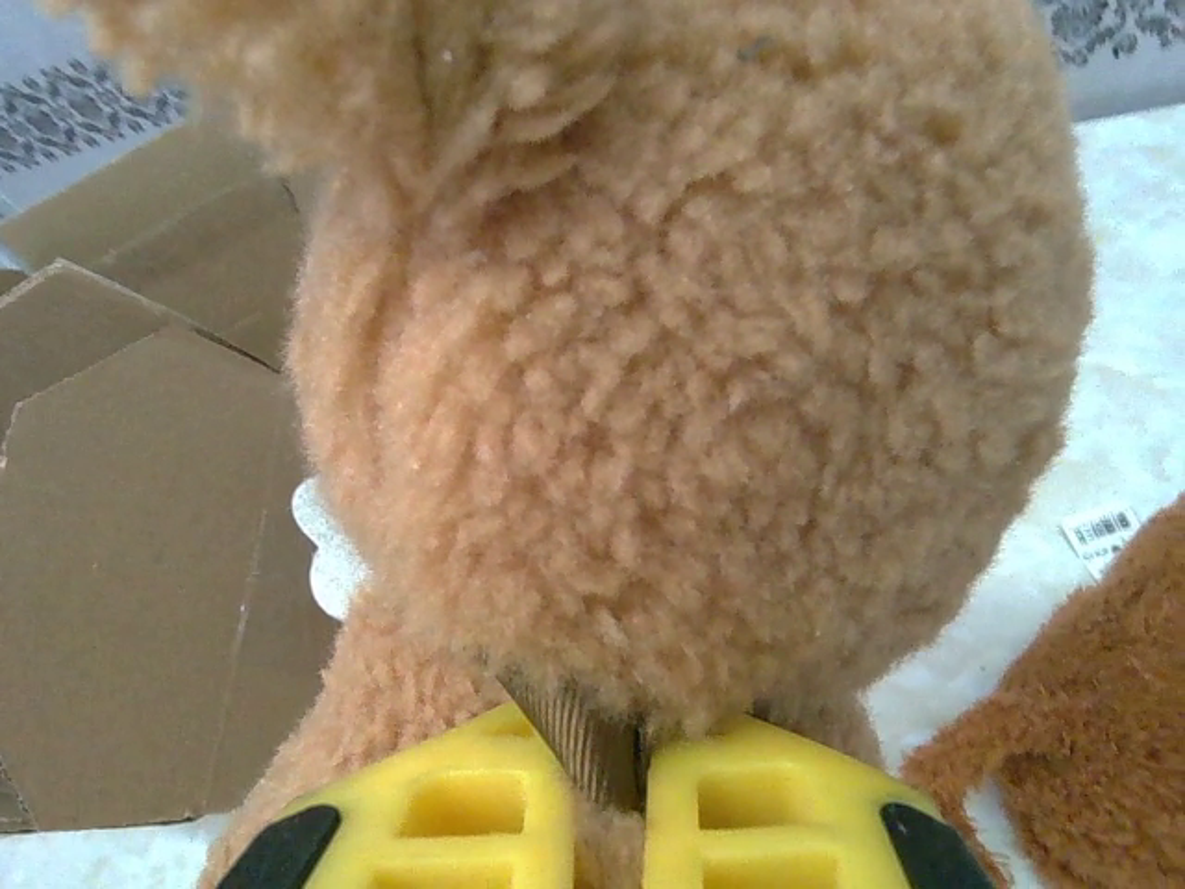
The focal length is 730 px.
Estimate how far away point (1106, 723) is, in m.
0.249
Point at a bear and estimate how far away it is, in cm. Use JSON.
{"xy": [704, 371], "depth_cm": 5.8}
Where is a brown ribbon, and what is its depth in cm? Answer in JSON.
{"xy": [589, 743], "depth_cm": 6.9}
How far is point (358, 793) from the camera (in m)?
0.066
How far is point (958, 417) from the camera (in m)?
0.065
